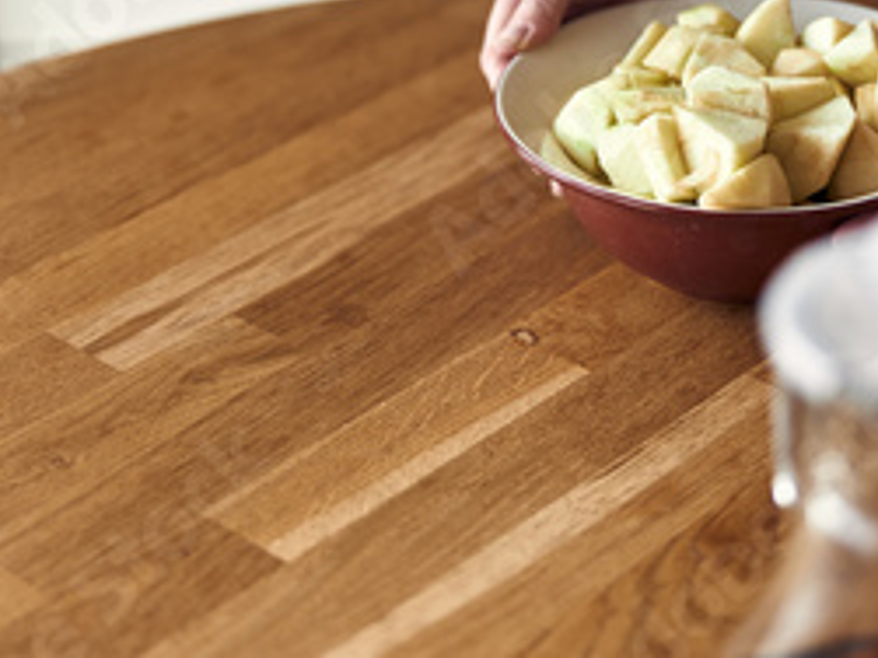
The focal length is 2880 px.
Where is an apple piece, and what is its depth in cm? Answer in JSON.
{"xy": [813, 145], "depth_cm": 137.7}
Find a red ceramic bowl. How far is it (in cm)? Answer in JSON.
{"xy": [652, 222], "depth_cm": 136.7}
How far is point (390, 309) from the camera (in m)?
1.43
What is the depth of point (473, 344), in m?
1.40
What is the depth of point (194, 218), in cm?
151.3
